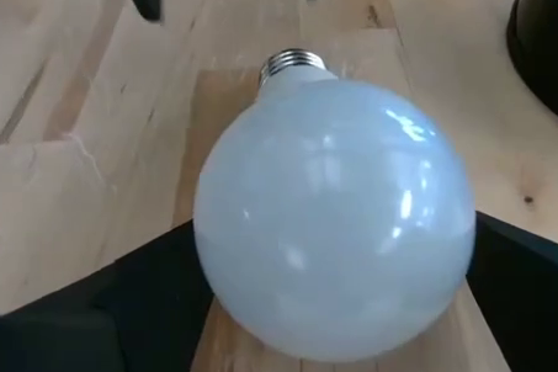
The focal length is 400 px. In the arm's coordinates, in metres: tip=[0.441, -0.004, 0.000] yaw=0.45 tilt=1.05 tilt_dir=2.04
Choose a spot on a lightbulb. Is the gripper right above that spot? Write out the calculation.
Lightbulb: pixel (333, 213)
Spot straight below the gripper: (343, 226)
Gap right in the image: about -0.004 m
Gap up in the image: about -0.019 m (measured parallel to the ground, though from here the point appears above the landing spot)
Image right, in the arm's axes = (cos(yaw), sin(yaw)) = (cos(0.45), sin(0.45)) = (0.900, 0.435)
Image up, in the arm's axes = (-sin(yaw), cos(yaw)) = (-0.435, 0.900)
Move = gap right * image right + gap up * image up = -0.004 * (0.900, 0.435) + (-0.019) * (-0.435, 0.900) = (0.005, -0.019) m
New position = tip + move = (0.441, -0.004) + (0.005, -0.019) = (0.446, -0.023) m
Distance to move = sqrt(0.005^2 + (-0.019)^2) = 0.01965 m
Lined up (within 0.02 m)? 0.01965 < 0.02, so yes
